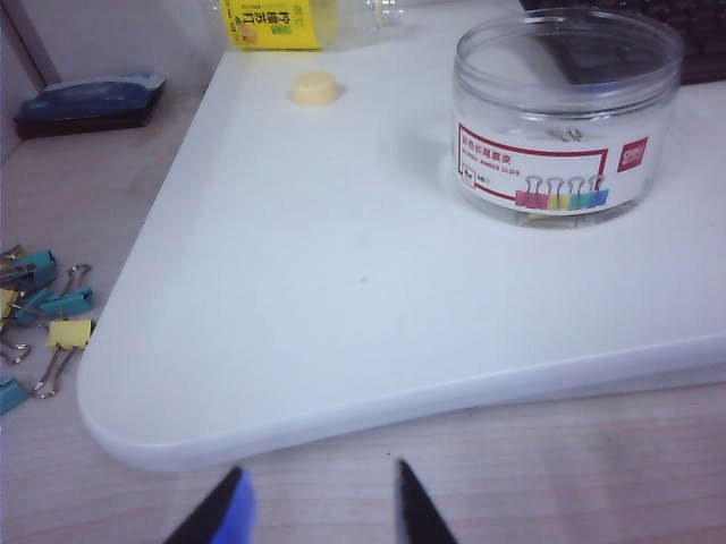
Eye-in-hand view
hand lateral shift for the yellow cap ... 35 millimetres to the left
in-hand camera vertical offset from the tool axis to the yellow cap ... 16 millimetres up
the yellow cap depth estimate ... 371 millimetres
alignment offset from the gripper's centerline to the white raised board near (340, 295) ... 6 millimetres to the left, then 40 millimetres down
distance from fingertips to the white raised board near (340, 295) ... 136 millimetres
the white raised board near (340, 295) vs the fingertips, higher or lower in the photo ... higher
